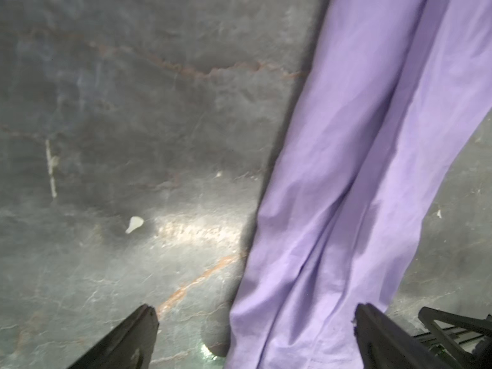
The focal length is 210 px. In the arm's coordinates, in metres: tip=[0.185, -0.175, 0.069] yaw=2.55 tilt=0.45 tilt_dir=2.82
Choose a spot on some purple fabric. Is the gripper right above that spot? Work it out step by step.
Purple fabric: pixel (414, 62)
Going straight down, the gripper lands at: (216, 240)
Offset right in the image ≈ 0.128 m
Offset up in the image ≈ 0.105 m
Image right, in the arm's axes = (cos(yaw), sin(yaw)) = (cos(2.55), sin(2.55)) = (-0.830, 0.558)
Image up, in the arm's axes = (-sin(yaw), cos(yaw)) = (-0.558, -0.830)
Move = offset right × image right + offset up × image up = 0.128 × (-0.830, 0.558) + 0.105 × (-0.558, -0.830) = (-0.165, -0.016) m
New position = tip + move = (0.185, -0.175) + (-0.165, -0.016) = (0.020, -0.191) m
Distance to move = √((-0.165)² + (-0.016)²) = 0.166 m
Lined up (within 0.02 m)? 0.166 ≥ 0.02, so no
